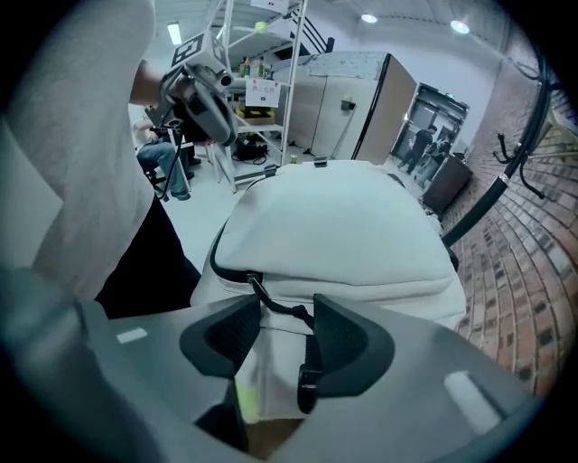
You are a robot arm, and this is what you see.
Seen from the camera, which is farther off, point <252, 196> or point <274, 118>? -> Point <274, 118>
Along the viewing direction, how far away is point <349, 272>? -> 3.9 in
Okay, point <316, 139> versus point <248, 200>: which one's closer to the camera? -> Point <248, 200>
